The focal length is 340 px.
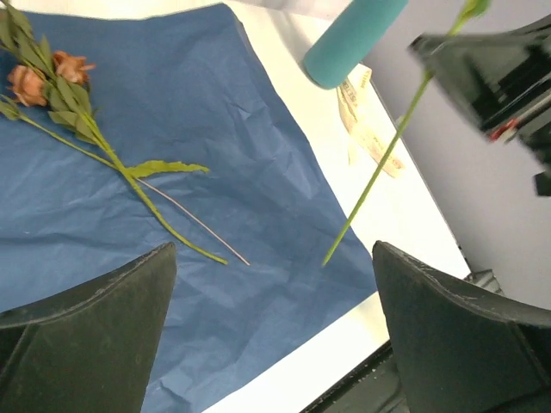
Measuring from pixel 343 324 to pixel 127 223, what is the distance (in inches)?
13.16

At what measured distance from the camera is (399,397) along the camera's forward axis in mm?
495

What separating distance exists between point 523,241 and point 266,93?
0.638 meters

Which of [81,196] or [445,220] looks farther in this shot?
[445,220]

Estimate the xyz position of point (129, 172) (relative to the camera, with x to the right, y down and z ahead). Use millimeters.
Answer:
(-183, -45, 413)

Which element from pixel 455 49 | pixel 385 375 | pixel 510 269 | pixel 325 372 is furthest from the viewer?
pixel 510 269

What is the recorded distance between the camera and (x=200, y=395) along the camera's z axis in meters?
0.353

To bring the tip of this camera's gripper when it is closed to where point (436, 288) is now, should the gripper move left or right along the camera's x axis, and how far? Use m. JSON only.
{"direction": "right", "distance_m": 0.045}

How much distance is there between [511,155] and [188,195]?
0.683 metres

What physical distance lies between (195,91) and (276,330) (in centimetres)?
36.6

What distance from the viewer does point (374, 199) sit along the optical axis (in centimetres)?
65.9

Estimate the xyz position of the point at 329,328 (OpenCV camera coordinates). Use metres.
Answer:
(0.074, 0.172, 0.485)

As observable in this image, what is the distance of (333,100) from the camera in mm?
726

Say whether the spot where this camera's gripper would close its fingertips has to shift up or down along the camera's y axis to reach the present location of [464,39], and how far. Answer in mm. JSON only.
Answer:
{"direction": "up", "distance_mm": 141}

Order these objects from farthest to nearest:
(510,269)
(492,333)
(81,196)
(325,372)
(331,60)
(510,269) → (331,60) → (325,372) → (81,196) → (492,333)

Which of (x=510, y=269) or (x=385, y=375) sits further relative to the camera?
(x=510, y=269)

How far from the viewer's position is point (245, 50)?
562mm

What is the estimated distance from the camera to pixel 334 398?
1.452ft

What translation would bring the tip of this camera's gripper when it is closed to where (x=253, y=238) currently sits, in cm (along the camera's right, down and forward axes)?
(-3.3, 2.4, 32.8)

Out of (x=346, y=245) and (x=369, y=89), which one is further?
(x=369, y=89)

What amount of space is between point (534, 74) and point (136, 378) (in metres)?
0.309

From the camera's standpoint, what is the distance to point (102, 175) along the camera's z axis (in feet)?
1.310

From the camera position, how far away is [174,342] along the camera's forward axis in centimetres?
36.0

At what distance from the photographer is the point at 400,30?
84.4 centimetres

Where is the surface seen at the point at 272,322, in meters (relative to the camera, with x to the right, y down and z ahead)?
(-0.008, 0.148, 0.438)

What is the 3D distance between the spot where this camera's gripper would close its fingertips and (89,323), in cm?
8.2

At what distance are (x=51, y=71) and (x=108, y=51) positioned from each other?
11.5 cm
